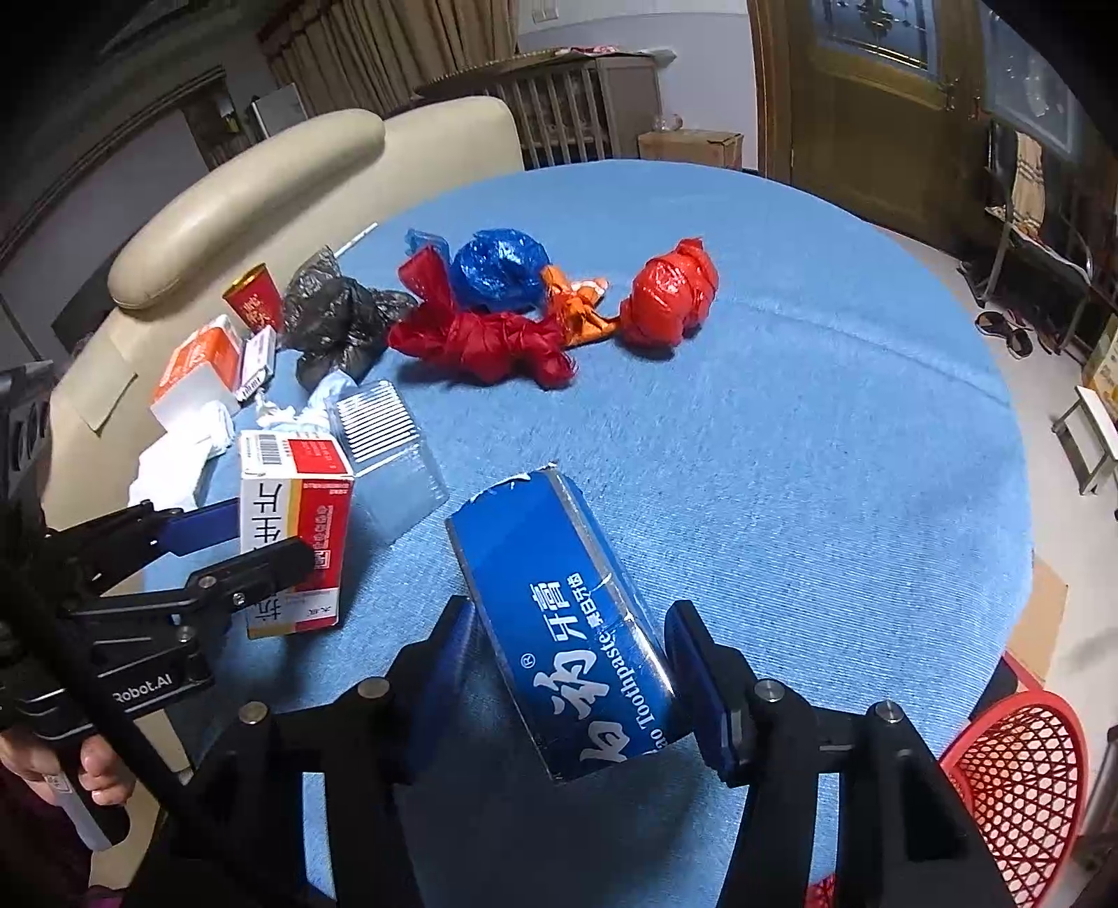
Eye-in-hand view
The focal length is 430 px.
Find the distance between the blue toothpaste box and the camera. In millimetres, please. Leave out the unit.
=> 109
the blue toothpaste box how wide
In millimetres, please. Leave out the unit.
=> 42
